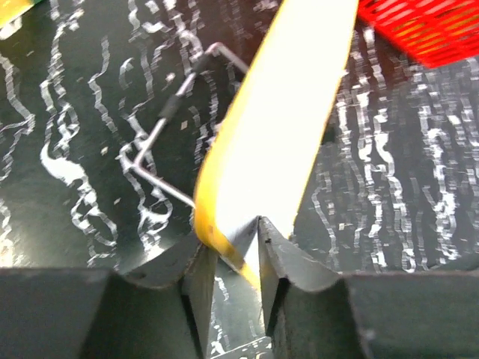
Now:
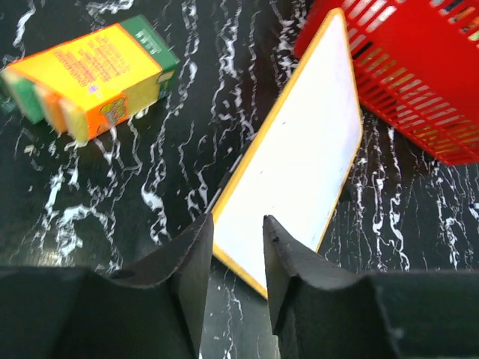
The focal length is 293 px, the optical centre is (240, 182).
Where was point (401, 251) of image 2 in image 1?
[391, 175]
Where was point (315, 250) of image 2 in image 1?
[303, 194]
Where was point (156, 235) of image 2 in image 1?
[83, 221]
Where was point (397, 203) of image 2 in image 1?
[383, 120]
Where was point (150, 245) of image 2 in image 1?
[76, 236]
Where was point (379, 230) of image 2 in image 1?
[368, 156]
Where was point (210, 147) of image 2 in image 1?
[141, 76]
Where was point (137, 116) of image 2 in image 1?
[2, 34]
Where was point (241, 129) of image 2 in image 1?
[180, 45]
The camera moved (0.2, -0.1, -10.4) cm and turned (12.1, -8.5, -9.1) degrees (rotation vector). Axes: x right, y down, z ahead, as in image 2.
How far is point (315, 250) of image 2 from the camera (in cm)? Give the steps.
Same point in image 1: (303, 194)
Lens distortion: small
Corrected for the turn = (303, 194) rotated by (-12.1, 8.5, 9.1) degrees = (345, 274)
Parallax in x = 345 - 315 = 30 px
Pixels from centre = 345 - 240 = 105 px
Depth = (focal length × move right - pixels from centre × move ahead) / parallax = (293 × 0.2 - 105 × (-10.4)) / 30 = (58.6 - (-1092)) / 30 = 1150.6 / 30 = 38.4 cm
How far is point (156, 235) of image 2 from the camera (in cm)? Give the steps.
Same point in image 1: (83, 221)
Lens distortion: small
Corrected for the turn = (83, 221) rotated by (-12.1, 8.5, 9.1) degrees = (121, 260)
Parallax in x = 121 - 156 = -35 px
Pixels from centre = 121 - 240 = -119 px
Depth = (focal length × move right - pixels from centre × move ahead) / parallax = (293 × 0.2 - (-119) × (-10.4)) / (-35) = (58.6 - 1237.6) / (-35) = -1179 / (-35) = 33.7 cm
